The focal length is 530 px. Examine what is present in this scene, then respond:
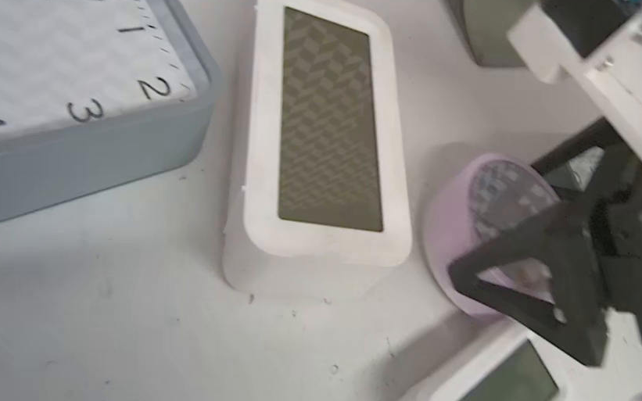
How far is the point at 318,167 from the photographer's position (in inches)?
9.22

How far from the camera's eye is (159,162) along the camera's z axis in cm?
24.1

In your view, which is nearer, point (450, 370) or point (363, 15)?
point (450, 370)

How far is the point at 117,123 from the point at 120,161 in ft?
0.072

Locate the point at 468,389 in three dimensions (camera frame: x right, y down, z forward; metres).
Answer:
(0.067, 0.077, 0.234)

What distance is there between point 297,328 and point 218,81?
0.354ft

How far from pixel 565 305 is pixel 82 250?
0.645 feet

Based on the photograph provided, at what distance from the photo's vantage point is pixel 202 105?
22.3 centimetres

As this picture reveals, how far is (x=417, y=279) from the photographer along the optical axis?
28.6cm

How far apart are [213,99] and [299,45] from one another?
0.187ft

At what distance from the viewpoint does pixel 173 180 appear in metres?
0.254

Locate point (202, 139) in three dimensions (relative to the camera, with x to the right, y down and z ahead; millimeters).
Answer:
(-51, -27, 247)

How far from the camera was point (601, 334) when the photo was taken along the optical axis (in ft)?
0.706

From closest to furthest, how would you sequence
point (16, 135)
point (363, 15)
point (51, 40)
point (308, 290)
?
1. point (16, 135)
2. point (51, 40)
3. point (308, 290)
4. point (363, 15)

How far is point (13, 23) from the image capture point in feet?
0.689

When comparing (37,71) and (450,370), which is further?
(450,370)

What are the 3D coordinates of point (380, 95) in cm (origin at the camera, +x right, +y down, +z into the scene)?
(3.2, -5.1, 26.8)

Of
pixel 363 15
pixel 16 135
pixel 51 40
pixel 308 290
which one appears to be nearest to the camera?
pixel 16 135

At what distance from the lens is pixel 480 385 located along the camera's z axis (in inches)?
9.40

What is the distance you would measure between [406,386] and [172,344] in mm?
108

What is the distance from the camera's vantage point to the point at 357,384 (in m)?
0.249

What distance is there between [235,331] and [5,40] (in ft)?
0.442

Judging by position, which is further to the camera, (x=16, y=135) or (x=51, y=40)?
(x=51, y=40)
